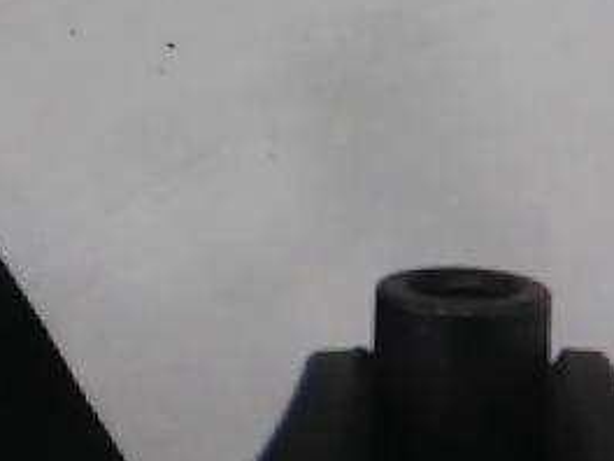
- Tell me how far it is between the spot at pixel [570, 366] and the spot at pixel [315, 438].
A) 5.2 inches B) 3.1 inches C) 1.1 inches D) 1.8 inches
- C
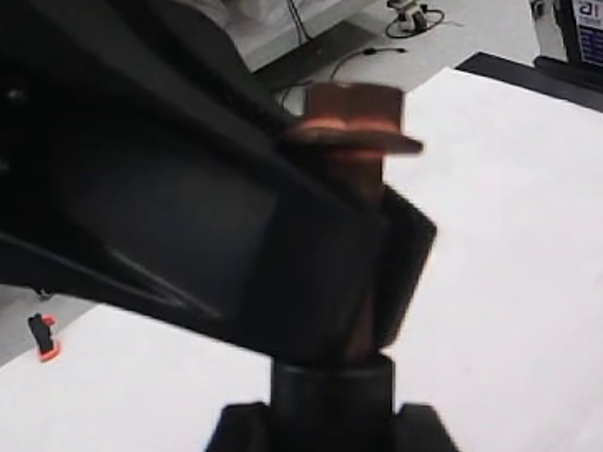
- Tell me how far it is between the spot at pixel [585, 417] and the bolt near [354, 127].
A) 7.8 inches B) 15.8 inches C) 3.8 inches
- B
